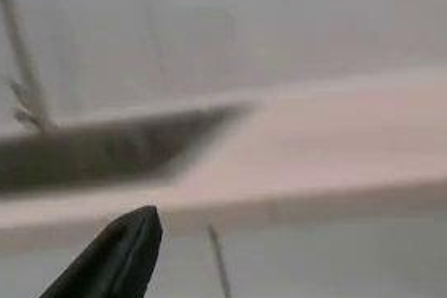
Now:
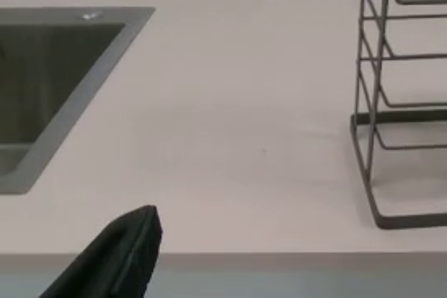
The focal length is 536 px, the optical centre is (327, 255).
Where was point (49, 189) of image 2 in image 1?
[191, 174]
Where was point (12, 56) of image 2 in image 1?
[137, 153]
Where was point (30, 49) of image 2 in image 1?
[152, 146]
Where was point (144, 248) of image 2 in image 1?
on the gripper
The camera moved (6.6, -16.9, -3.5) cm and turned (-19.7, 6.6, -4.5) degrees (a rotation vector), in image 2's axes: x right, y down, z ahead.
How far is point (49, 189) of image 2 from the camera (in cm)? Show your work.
Same point in image 1: (191, 174)
Lens distortion: small
Corrected for the turn = (191, 174) rotated by (19.7, -6.6, 4.5) degrees = (116, -57)
Disparity in y = -57 − 189 = -246 px
Pixels from centre = -57 − 255 = -312 px
Depth = (focal length × move down − pixels from centre × move ahead) ÷ disparity = (536 × (-16.9) − (-312) × (-3.5)) ÷ (-246) = (-9058.4 − 1092) ÷ (-246) = -10150.4 ÷ (-246) = 41.3 cm
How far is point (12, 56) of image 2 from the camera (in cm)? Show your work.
Same point in image 1: (137, 153)
Lens distortion: small
Corrected for the turn = (137, 153) rotated by (19.7, -6.6, 4.5) degrees = (47, -94)
Disparity in y = -94 − 56 = -150 px
Pixels from centre = -94 − 255 = -349 px
Depth = (focal length × move down − pixels from centre × move ahead) ÷ disparity = (536 × (-16.9) − (-349) × (-3.5)) ÷ (-150) = (-9058.4 − 1221.5) ÷ (-150) = -10279.9 ÷ (-150) = 68.5 cm
